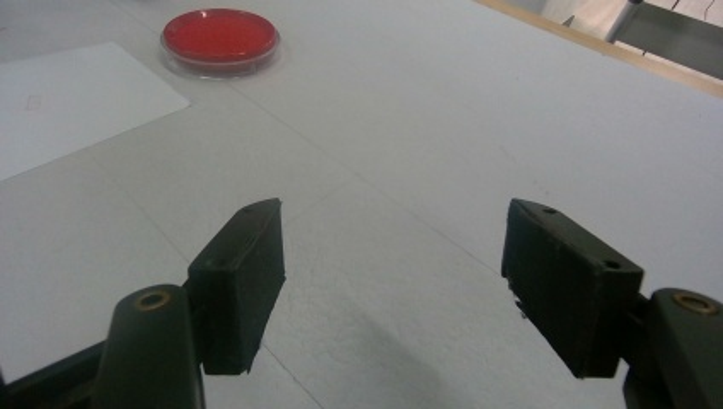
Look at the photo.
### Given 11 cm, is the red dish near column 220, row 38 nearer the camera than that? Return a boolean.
false

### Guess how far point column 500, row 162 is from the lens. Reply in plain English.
It's 22.0 cm away.

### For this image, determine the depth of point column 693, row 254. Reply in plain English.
It's 19.1 cm away.

